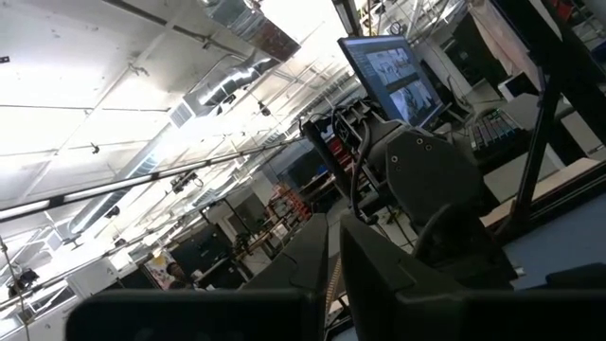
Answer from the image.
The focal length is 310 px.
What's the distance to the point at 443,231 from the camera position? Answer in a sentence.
The point at 443,231 sits about 22.9 cm away.

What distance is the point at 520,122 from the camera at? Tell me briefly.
Around 94.5 cm.

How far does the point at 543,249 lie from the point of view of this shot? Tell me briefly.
Looks like 55.7 cm.

